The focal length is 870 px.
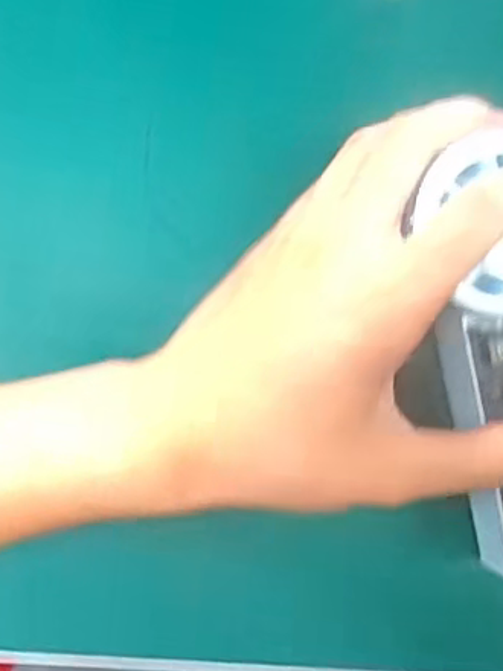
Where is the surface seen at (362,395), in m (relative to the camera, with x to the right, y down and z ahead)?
(0.033, 0.019, 0.269)

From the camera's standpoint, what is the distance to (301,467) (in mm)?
272

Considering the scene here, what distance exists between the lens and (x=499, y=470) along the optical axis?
0.956 ft

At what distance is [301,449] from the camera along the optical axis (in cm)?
27.0

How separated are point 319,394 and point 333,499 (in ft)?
0.118

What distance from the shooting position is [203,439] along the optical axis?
0.877 feet

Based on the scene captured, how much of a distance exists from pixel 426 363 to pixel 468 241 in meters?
0.084

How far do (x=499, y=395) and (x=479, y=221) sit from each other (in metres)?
0.074

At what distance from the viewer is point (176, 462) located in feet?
0.876

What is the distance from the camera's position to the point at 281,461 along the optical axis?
0.271m

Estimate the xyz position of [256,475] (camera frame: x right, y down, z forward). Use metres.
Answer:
(0.001, 0.044, 0.271)

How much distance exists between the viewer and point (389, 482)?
0.911 feet

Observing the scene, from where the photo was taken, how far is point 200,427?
0.878 feet

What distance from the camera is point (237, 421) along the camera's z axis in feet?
0.878

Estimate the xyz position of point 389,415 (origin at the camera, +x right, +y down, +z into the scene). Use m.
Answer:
(0.043, 0.026, 0.281)
